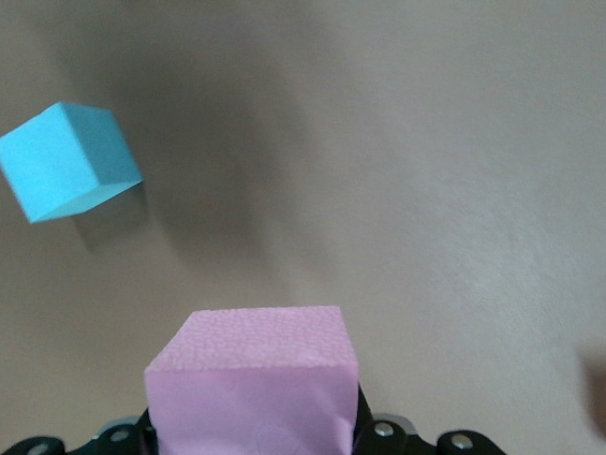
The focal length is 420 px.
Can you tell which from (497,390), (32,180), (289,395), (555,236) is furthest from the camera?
(497,390)

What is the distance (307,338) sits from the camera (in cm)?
12.7

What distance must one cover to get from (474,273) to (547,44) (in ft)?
0.51

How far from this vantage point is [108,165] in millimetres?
281

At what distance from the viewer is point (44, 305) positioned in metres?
0.35

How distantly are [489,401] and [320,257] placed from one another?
168 millimetres

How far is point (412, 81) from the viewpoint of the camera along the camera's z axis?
28.4 cm

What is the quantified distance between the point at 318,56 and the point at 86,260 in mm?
245

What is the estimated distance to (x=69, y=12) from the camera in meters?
0.31

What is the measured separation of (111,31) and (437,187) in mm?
264

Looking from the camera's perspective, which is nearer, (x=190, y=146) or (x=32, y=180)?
(x=32, y=180)

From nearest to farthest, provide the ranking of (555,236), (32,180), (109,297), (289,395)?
(289,395) < (32,180) < (555,236) < (109,297)

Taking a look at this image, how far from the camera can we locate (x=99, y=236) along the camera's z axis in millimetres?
333

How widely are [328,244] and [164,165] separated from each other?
0.456 ft

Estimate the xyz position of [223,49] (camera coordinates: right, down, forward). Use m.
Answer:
(-0.057, -0.127, 0.297)

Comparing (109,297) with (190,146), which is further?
(109,297)

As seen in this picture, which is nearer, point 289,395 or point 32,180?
point 289,395

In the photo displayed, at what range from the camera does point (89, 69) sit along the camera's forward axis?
0.31m

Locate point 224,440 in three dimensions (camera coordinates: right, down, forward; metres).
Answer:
(-0.021, 0.057, 0.108)

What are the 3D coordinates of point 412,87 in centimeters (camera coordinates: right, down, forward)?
(7.4, -9.5, 28.4)

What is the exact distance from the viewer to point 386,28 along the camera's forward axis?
28.1 centimetres

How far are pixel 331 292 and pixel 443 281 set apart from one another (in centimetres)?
8.1

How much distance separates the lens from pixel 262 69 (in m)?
0.29
